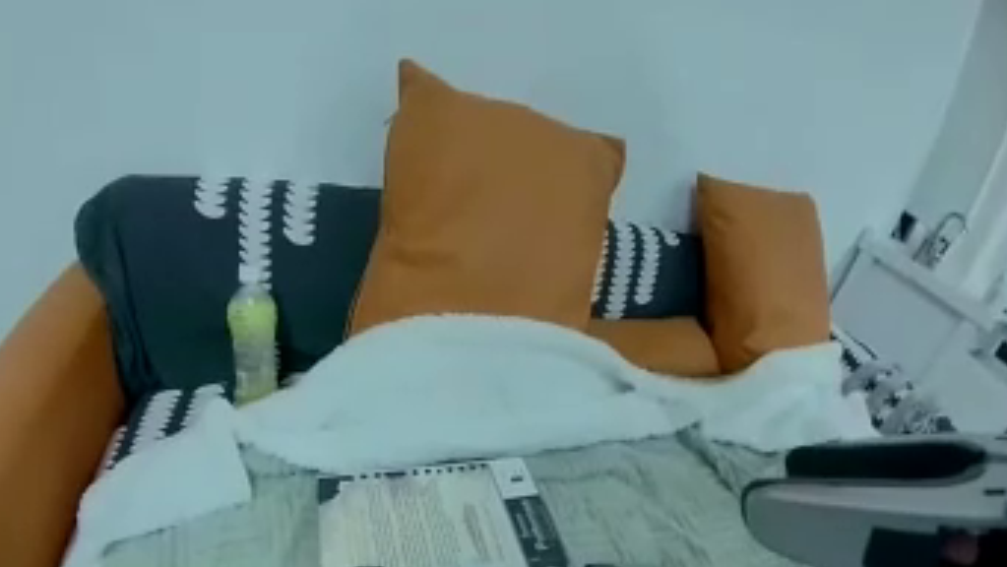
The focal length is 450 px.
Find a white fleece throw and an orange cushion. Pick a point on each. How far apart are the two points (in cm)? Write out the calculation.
White fleece throw: at (414, 391), depth: about 53.5 cm
Orange cushion: at (494, 202), depth: about 55.7 cm
Gap in the image plane: about 25.8 cm
Depth gap = 55.7 - 53.5 = 2.2 cm
Distance = sqrt(gap in the image plane^2 + depth gap^2) = sqrt(25.8^2 + 2.2^2) = 25.9 cm
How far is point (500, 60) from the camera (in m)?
0.629
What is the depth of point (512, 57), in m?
0.630
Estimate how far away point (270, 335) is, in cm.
56.8
